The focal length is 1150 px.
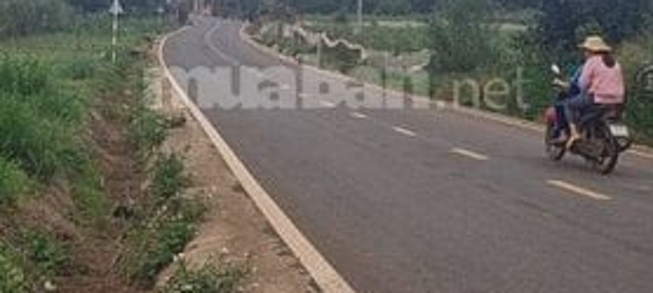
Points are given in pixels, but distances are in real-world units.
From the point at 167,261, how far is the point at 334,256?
123cm

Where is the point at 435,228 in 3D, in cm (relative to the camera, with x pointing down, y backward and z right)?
(68, -954, 90)

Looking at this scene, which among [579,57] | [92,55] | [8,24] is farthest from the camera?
[8,24]

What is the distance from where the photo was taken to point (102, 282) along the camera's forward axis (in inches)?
334

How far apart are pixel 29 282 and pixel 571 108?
27.6ft

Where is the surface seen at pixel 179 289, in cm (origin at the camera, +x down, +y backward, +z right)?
(87, -704, -89)

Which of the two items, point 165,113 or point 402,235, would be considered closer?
point 402,235

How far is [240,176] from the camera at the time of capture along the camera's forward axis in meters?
12.8

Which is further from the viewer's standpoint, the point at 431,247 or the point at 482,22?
the point at 482,22

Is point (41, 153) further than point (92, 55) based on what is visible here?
No

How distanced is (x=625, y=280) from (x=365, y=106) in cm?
1793

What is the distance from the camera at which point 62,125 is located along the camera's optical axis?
1552 centimetres

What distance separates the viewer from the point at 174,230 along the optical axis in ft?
30.3

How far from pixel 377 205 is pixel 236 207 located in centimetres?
134

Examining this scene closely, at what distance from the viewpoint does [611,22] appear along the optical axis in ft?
90.2

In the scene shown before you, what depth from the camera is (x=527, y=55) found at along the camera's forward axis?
2866 centimetres

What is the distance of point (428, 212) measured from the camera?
34.3ft

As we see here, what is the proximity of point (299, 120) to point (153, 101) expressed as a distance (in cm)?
521

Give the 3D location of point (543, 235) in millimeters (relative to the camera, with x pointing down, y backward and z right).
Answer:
(709, -9212, 1732)

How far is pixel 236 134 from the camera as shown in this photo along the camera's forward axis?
59.0ft

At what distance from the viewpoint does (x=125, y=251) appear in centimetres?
946

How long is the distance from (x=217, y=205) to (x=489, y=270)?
3.54 meters

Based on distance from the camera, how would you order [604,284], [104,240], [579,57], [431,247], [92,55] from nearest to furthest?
[604,284] → [431,247] → [104,240] → [579,57] → [92,55]
